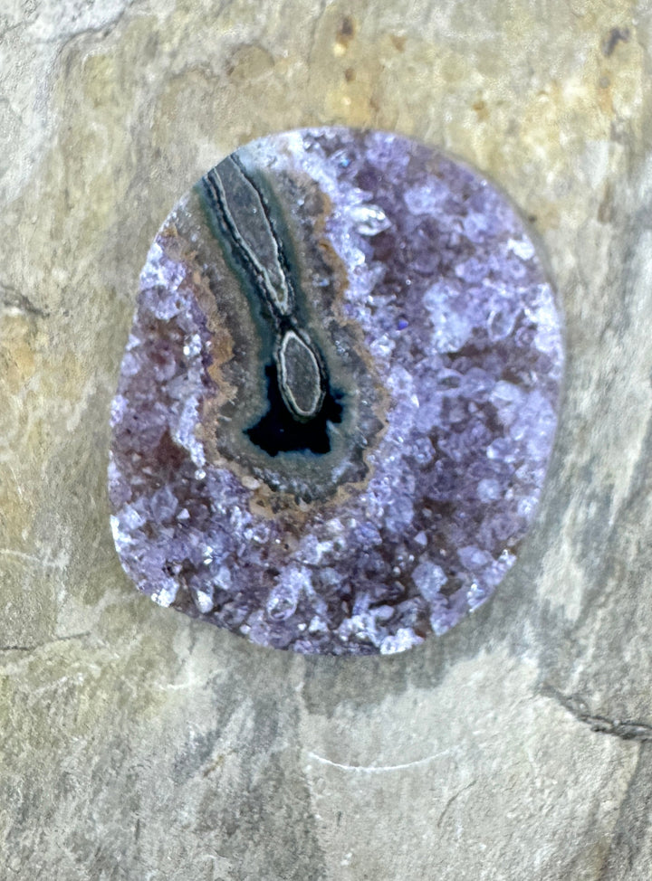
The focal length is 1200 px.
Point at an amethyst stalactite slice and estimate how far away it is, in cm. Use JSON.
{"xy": [333, 396], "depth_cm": 8.1}
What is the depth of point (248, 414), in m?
0.08
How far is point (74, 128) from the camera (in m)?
0.08
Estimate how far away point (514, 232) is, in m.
0.08
